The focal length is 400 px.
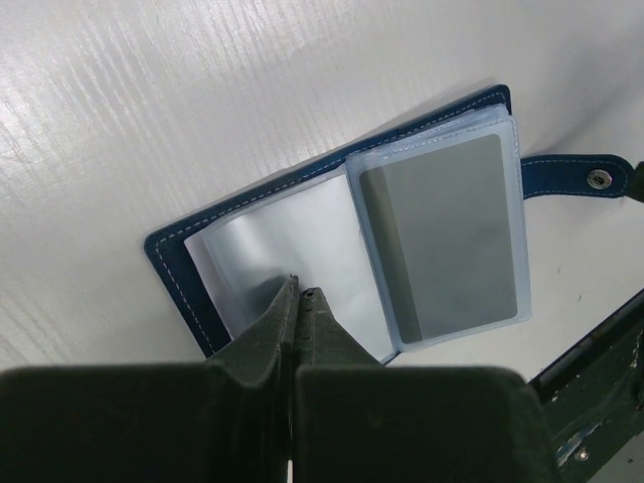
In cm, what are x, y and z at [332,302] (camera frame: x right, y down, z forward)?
(0.3, 2.2, 15.6)

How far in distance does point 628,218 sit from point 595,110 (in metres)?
0.087

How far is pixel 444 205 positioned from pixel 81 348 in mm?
138

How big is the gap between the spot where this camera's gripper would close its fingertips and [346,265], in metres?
0.020

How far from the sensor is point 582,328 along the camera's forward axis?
262mm

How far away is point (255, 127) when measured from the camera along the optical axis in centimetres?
13.4

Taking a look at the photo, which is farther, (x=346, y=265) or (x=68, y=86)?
(x=346, y=265)

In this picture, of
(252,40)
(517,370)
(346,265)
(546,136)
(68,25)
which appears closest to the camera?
(68,25)

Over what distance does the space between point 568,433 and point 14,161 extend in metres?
0.367

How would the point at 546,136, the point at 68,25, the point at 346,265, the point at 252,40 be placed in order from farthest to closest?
the point at 546,136, the point at 346,265, the point at 252,40, the point at 68,25

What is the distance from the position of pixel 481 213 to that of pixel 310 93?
0.080 meters

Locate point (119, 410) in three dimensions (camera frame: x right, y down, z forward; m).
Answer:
(-0.016, 0.013, 0.031)

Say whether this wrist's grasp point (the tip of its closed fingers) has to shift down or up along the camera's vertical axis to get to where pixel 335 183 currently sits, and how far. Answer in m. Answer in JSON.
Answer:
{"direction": "up", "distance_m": 0.042}

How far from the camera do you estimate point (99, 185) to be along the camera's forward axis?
0.390 ft

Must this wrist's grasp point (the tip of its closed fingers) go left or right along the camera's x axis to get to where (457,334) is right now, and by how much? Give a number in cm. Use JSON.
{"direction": "right", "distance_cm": 6.6}

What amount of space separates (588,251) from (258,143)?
0.707 ft

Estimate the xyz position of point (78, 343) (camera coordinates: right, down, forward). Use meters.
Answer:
(-0.081, 0.032, 0.129)

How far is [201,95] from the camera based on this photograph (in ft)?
0.407

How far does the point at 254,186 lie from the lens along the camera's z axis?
0.457 feet

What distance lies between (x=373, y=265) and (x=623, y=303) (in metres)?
0.228

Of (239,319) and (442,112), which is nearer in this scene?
(239,319)

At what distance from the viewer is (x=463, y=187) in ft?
0.491

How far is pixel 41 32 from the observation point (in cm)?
10.4

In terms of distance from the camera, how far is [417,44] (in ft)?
0.494

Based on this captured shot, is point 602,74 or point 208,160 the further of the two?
point 602,74

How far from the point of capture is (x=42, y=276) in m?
0.119

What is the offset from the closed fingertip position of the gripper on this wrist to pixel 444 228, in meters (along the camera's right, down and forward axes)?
(0.054, -0.026, 0.007)
